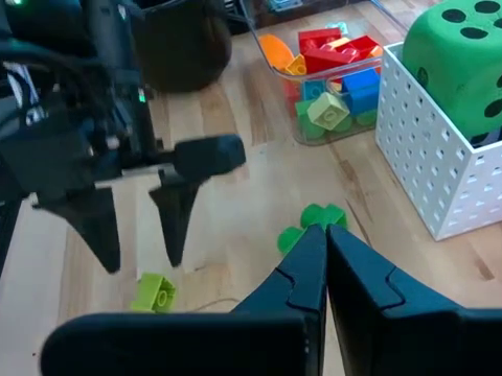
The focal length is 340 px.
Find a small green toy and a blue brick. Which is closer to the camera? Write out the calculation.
Small green toy: at (155, 301), depth ~ 28.4 cm
Blue brick: at (313, 87), depth ~ 37.0 cm
Compare the depths: 28.4 < 37.0
Answer: small green toy
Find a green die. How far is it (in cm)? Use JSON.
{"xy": [478, 50], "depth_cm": 22.0}
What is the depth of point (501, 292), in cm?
28.2
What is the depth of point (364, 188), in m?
0.36
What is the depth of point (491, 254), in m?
0.30
